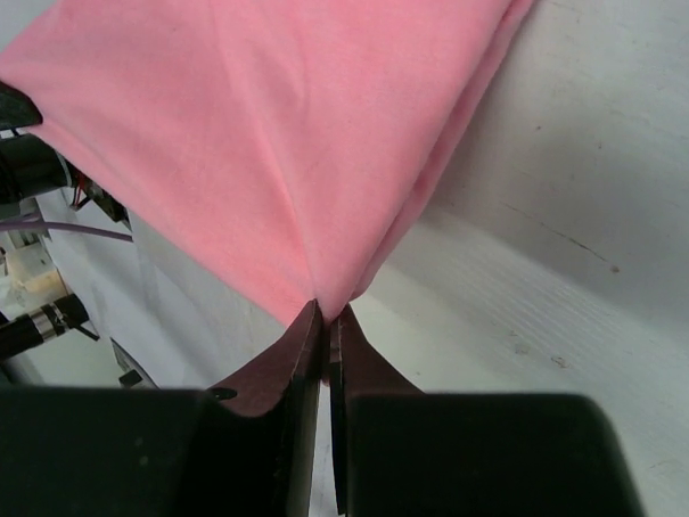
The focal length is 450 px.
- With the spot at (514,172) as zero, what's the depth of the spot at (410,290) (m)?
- 0.062 m more distance.
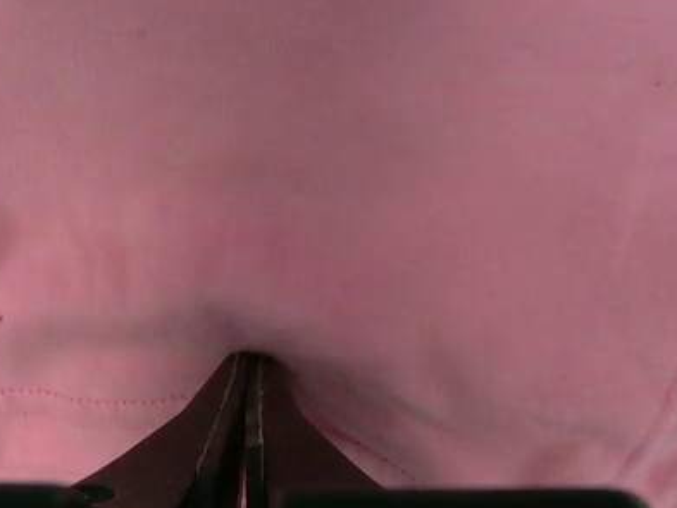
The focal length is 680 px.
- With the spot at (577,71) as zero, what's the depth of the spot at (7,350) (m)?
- 0.028 m more distance.
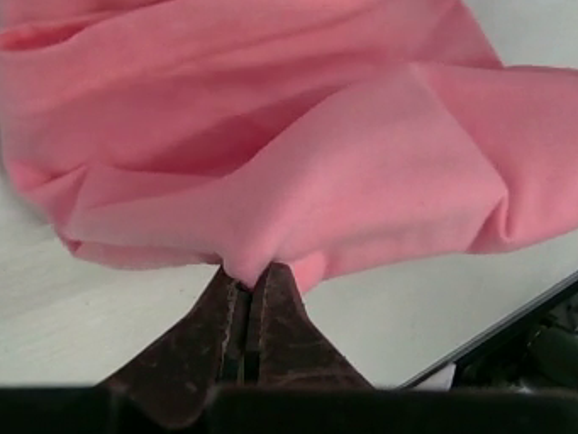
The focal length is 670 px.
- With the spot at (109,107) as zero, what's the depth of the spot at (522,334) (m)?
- 0.337 m more distance.
